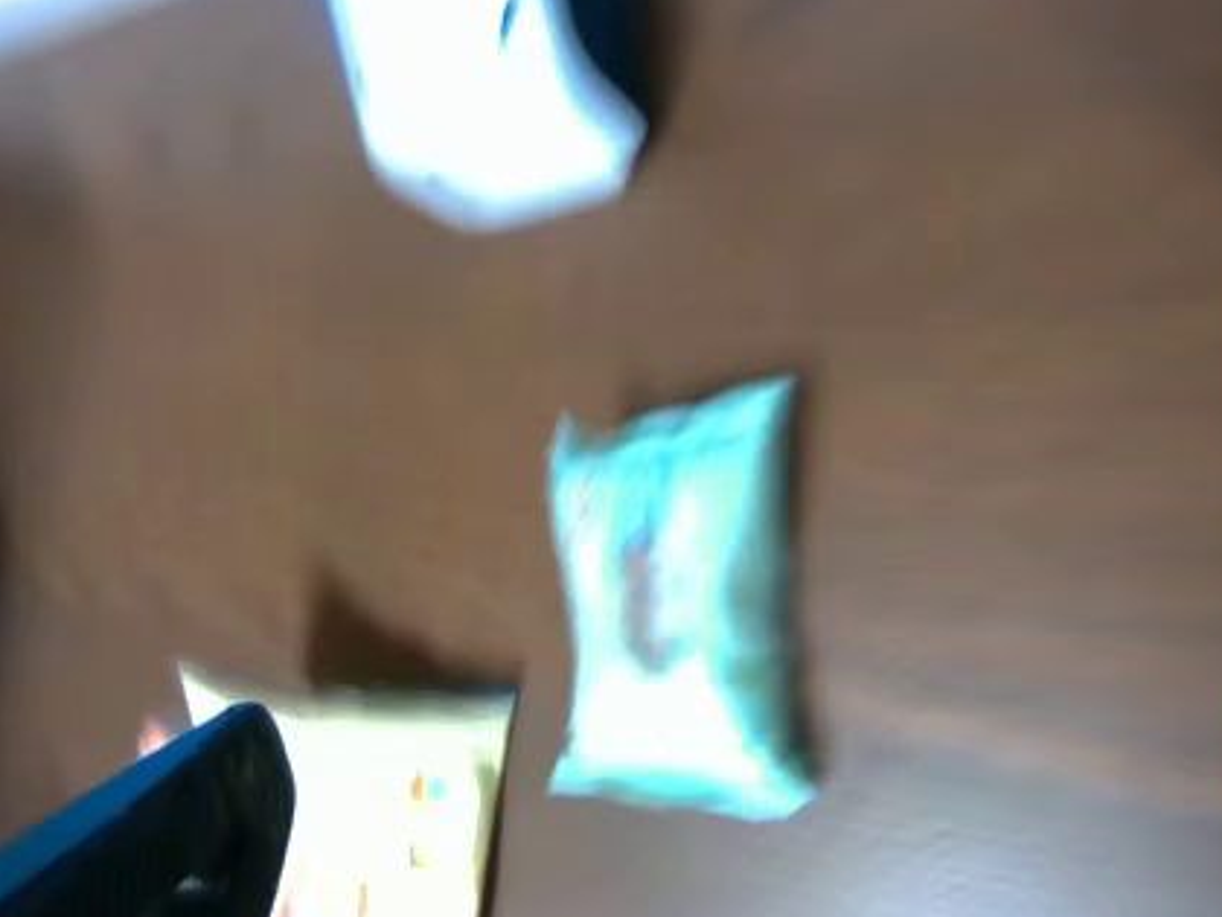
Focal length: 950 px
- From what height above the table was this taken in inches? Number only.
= 11.0
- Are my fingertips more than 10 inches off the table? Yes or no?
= No.
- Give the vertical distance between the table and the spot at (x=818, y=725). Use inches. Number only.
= 0.0
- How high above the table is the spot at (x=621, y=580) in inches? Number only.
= 1.1
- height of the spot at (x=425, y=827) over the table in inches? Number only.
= 0.7
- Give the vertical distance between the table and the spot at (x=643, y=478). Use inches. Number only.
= 1.0
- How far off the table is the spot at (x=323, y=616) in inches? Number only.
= 0.0
